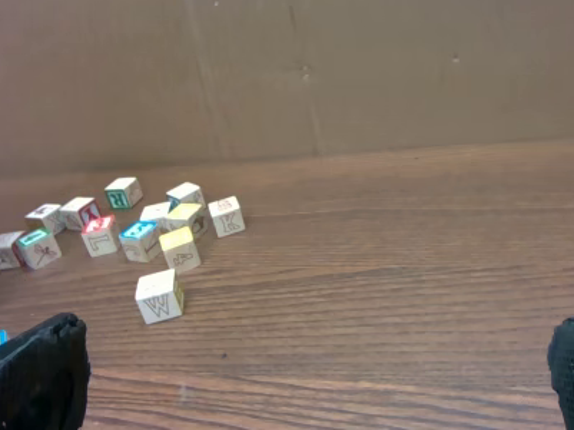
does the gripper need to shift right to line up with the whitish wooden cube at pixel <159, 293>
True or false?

False

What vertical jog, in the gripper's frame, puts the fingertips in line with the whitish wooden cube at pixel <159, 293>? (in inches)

7.0 inches down

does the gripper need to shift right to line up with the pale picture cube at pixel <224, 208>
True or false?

False

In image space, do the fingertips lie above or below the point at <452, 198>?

Below

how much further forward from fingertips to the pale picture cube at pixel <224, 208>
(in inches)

Approximately 14.2 inches

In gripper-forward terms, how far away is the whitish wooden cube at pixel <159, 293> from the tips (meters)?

Approximately 0.231 meters

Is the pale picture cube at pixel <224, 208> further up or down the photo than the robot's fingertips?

Up

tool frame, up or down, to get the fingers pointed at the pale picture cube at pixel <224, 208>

Down

